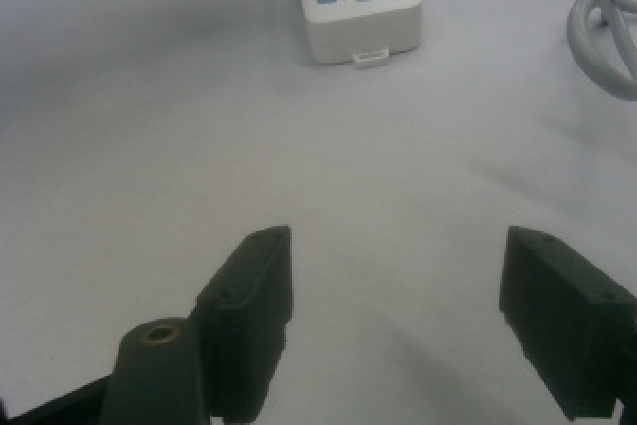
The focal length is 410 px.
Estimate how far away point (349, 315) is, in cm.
15.6
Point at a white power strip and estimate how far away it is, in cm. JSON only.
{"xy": [361, 31], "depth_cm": 24.3}
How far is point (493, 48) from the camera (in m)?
0.255
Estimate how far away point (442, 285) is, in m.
0.161
